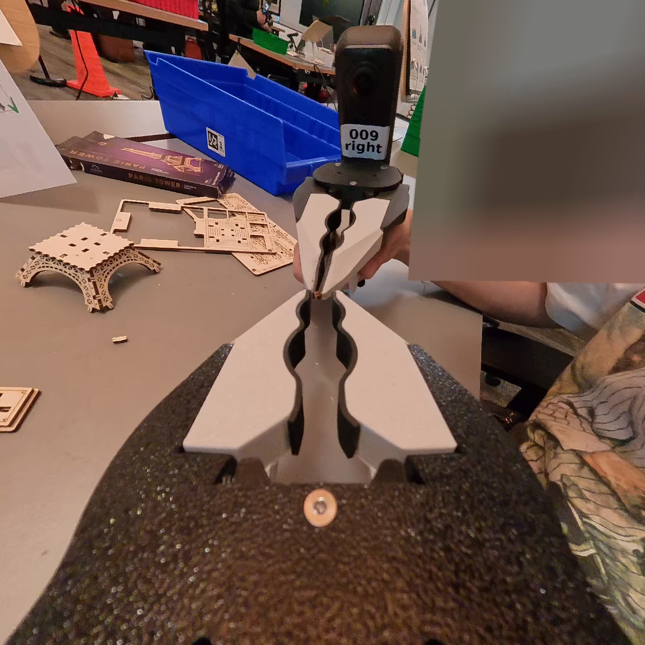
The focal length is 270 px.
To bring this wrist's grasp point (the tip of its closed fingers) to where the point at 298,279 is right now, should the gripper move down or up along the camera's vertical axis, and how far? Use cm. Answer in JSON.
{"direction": "up", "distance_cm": 2.3}

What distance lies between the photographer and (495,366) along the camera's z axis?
1.126 feet

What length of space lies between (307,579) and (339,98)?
0.265m

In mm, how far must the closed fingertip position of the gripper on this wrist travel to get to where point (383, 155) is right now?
165

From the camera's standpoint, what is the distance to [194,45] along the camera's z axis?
3.756m

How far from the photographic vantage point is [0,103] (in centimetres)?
22.6

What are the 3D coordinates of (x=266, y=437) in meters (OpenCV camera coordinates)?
(-0.014, 0.028, 0.067)

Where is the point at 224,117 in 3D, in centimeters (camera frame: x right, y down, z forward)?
(-14.3, -29.9, 39.4)

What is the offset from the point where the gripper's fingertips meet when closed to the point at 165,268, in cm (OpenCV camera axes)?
(-15.3, -3.8, 11.0)

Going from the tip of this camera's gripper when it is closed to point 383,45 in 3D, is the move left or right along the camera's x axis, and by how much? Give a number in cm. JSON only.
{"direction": "right", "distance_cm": 3.8}

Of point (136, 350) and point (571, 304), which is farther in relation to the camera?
point (571, 304)

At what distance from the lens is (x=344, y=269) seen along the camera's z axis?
165 mm

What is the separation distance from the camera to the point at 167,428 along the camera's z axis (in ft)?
0.224

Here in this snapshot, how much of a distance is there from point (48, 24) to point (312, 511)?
2023mm

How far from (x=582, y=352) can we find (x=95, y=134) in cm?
64.8

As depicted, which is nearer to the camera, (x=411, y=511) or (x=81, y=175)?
(x=411, y=511)

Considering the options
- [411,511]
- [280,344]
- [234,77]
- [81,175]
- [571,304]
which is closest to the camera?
[411,511]

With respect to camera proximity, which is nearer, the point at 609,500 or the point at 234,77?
the point at 609,500

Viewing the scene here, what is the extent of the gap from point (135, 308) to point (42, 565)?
6.33 inches

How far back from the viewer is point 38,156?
0.814 feet

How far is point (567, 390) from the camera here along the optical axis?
0.877ft

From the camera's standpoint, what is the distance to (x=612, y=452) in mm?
206

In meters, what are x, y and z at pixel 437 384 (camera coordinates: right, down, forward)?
(0.034, 0.018, 0.081)

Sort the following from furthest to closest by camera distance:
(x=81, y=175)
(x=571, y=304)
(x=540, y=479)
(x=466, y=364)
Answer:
(x=81, y=175) → (x=571, y=304) → (x=466, y=364) → (x=540, y=479)

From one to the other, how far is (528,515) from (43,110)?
2.269 ft

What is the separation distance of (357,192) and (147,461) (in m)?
0.217

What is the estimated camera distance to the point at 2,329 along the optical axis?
18.4cm
